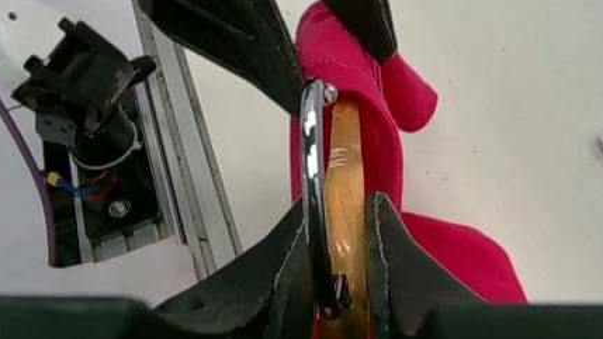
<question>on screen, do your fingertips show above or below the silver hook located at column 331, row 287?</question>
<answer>Above.</answer>
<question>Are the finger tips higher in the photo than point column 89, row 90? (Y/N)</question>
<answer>N.</answer>
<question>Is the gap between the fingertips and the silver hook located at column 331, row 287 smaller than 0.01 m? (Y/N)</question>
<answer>N.</answer>
